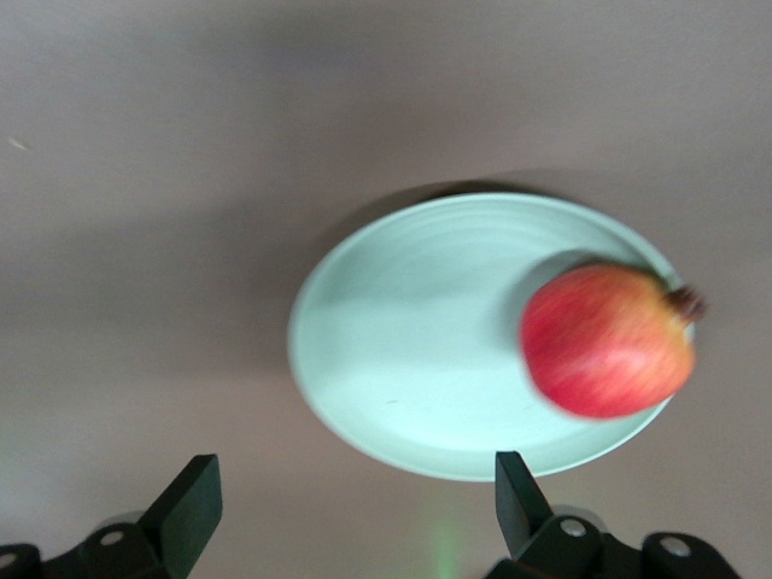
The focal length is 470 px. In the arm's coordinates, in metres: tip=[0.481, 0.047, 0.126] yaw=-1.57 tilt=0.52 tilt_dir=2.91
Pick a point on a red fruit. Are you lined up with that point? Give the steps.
Red fruit: at (607, 340)
Spot straight below the gripper: (396, 268)
Error right in the picture ≈ 0.093 m
Error up in the picture ≈ 0.019 m (measured in the arm's xy plane; from this camera angle, the point appears below the landing spot)
Picture right, in the arm's axes = (cos(yaw), sin(yaw)) = (cos(-1.57), sin(-1.57)) = (0.001, -1.000)
Picture up, in the arm's axes = (-sin(yaw), cos(yaw)) = (1.000, 0.001)
Move = error right * picture right + error up * picture up = 0.093 * (0.001, -1.000) + 0.019 * (1.000, 0.001) = (0.019, -0.093) m
Goal = tip + move = (0.481, 0.047) + (0.019, -0.093) = (0.500, -0.046) m
Distance to move = sqrt(0.019^2 + (-0.093)^2) = 0.095 m
Lined up (within 0.02 m)? 0.095 >= 0.02, so no
